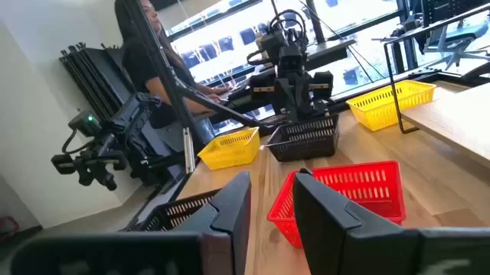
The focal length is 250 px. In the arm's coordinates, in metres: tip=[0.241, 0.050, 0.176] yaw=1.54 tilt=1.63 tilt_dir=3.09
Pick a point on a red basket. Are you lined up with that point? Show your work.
Red basket: at (368, 182)
Going straight down, the gripper lands: below the picture
Error right in the picture ≈ 0.107 m
Error up in the picture ≈ 0.217 m
Picture right, in the arm's axes = (cos(yaw), sin(yaw)) = (cos(1.54), sin(1.54)) = (0.031, 1.000)
Picture up, in the arm's axes = (-sin(yaw), cos(yaw)) = (-1.000, 0.031)
Move = error right × picture right + error up × picture up = 0.107 × (0.031, 1.000) + 0.217 × (-1.000, 0.031) = (-0.214, 0.114) m
Target = tip + move = (0.241, 0.050) + (-0.214, 0.114) = (0.027, 0.164) m
Length of the move = √((-0.214)² + 0.114²) = 0.242 m
Lined up (within 0.02 m)? 0.242 ≥ 0.02, so no
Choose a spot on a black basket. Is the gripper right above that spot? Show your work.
Black basket: at (302, 140)
Going straight down, the gripper lands: below the picture
Error right in the picture ≈ 0.054 m
Error up in the picture ≈ 0.397 m
Picture right, in the arm's axes = (cos(yaw), sin(yaw)) = (cos(1.54), sin(1.54)) = (0.031, 1.000)
Picture up, in the arm's axes = (-sin(yaw), cos(yaw)) = (-1.000, 0.031)
Move = error right × picture right + error up × picture up = 0.054 × (0.031, 1.000) + 0.397 × (-1.000, 0.031) = (-0.395, 0.066) m
Target = tip + move = (0.241, 0.050) + (-0.395, 0.066) = (-0.154, 0.116) m
Length of the move = √((-0.395)² + 0.066²) = 0.400 m
Lined up (within 0.02 m)? 0.400 ≥ 0.02, so no
